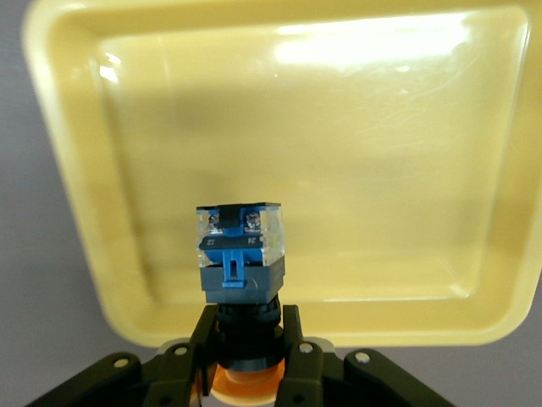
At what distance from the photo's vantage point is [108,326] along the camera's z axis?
308mm

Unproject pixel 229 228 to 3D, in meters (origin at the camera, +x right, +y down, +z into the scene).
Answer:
(-0.017, 0.009, 0.127)

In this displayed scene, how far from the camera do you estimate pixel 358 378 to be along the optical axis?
0.334 ft

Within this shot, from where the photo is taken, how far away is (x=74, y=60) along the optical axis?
213mm

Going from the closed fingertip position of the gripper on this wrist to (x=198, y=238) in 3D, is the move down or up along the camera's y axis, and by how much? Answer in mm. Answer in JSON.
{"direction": "up", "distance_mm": 46}

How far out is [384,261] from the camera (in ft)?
0.879

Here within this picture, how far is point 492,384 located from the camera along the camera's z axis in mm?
304

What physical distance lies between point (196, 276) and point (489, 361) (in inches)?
10.84

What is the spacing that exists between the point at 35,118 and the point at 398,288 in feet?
1.032

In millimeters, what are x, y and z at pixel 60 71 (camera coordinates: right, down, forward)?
(-134, -84, 205)

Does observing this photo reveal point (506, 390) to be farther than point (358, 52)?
Yes

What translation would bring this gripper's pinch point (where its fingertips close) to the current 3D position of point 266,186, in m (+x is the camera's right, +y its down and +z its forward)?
(0.006, -0.073, 0.087)

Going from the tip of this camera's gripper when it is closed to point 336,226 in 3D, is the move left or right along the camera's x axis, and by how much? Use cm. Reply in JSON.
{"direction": "right", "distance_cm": 6.1}

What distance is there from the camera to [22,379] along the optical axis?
341 millimetres

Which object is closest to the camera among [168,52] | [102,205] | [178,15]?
[178,15]

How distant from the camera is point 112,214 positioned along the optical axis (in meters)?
0.253

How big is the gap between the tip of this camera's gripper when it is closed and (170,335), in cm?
14.6

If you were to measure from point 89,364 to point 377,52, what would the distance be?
1.250 ft

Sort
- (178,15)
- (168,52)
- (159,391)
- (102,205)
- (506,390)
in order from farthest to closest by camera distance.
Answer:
(506,390)
(102,205)
(168,52)
(178,15)
(159,391)

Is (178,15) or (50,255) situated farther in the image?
(50,255)

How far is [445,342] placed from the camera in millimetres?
260

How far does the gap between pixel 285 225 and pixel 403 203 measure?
9.2cm

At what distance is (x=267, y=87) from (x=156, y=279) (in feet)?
0.615

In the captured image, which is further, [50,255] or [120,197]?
[50,255]

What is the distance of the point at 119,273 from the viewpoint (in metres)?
0.264

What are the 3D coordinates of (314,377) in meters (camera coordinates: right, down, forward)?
(0.012, 0.051, 0.097)

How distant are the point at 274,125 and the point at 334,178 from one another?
0.059m
